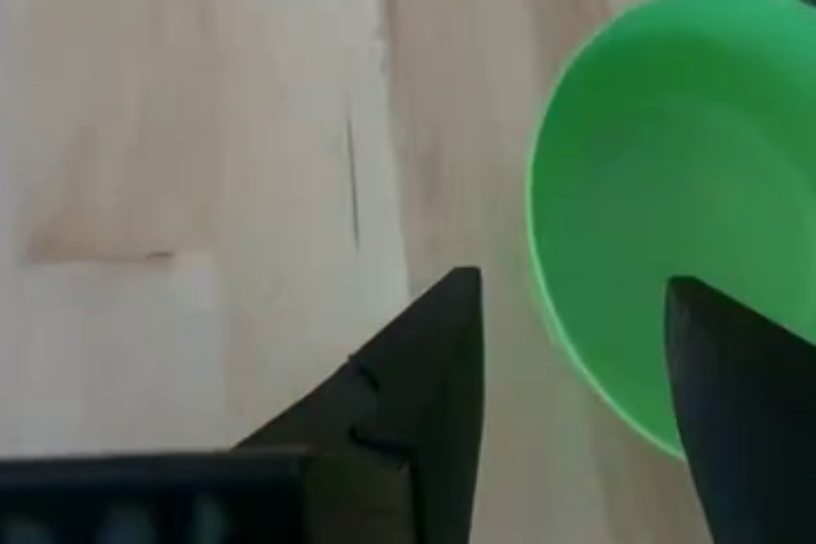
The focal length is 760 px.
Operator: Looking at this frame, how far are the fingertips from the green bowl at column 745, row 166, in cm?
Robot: 13.6 centimetres.
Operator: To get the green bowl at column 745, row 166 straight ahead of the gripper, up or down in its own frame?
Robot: Down.
